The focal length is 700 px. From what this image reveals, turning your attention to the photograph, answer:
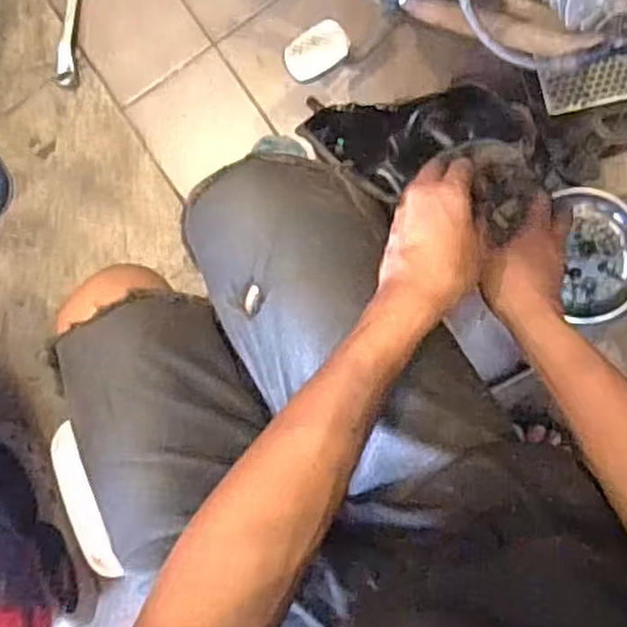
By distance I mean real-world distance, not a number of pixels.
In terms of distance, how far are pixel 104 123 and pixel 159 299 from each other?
0.395 meters

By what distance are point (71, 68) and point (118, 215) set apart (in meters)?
0.207

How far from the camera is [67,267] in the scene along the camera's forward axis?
3.042ft

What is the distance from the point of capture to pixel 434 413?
0.494 metres

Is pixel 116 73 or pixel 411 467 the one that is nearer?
pixel 411 467

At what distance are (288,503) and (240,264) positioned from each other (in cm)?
19.7

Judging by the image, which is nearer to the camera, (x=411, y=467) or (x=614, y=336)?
(x=411, y=467)

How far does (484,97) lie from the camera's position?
2.630 feet

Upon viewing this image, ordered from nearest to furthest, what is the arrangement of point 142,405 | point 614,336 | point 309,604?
point 309,604
point 142,405
point 614,336

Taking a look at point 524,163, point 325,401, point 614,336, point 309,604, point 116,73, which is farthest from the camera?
point 116,73

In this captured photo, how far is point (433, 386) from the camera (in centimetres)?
50.6

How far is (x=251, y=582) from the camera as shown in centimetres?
38.7

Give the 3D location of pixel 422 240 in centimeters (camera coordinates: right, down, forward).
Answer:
(7.6, -5.1, 47.4)

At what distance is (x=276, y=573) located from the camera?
396 mm

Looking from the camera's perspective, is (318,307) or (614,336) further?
(614,336)

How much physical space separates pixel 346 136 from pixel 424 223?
1.095ft

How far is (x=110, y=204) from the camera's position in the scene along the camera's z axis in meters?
0.914

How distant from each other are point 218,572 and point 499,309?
29.0cm

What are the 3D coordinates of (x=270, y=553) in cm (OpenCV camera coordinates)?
(-2.1, 12.7, 39.3)

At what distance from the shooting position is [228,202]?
0.536 m

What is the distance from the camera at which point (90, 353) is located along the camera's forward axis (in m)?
0.611

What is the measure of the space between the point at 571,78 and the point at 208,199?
1.519 ft

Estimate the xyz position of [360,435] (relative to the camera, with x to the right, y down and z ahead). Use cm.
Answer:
(3.0, 7.2, 43.2)
